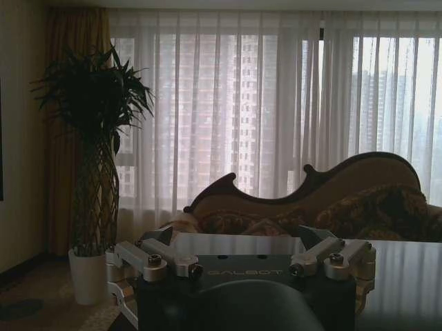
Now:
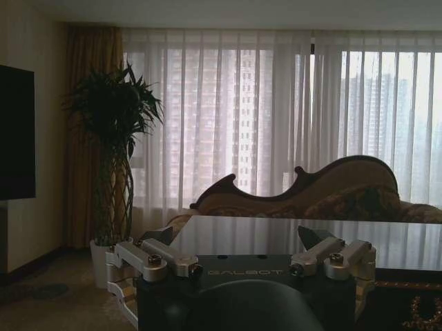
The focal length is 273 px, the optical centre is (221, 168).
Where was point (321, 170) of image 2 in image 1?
[333, 169]
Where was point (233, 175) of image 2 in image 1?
[233, 174]
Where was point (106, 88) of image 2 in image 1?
[85, 73]
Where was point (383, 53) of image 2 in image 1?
[400, 38]
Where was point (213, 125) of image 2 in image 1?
[211, 121]
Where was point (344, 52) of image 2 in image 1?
[356, 38]
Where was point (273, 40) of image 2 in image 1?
[278, 23]
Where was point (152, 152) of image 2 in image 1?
[143, 148]
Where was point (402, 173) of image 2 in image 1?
[420, 172]
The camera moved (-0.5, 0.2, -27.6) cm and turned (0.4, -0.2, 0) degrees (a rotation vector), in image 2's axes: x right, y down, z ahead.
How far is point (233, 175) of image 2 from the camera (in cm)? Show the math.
Same point in image 1: (233, 174)
Lens distortion: small
Corrected for the turn = (233, 174) rotated by (-0.4, 0.2, 0) degrees = (234, 176)
Parallax in x = 234 - 233 = 1 px, too small to triangulate
Depth ≈ 224.1 cm
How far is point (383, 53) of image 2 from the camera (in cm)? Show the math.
Same point in image 1: (400, 38)
Lens distortion: small
Corrected for the turn = (400, 38) rotated by (-0.4, 0.2, 0) degrees = (401, 40)
Parallax in x = 401 - 383 = 18 px
Pixels from centre = 401 - 221 = 180 px
Depth = (focal length · move right - pixels from centre · move ahead) / parallax = (273 · (-0.5) - 180 · (-27.6)) / 18 = (-136.5 - (-4968)) / 18 = 4831.5 / 18 = 268.4 cm
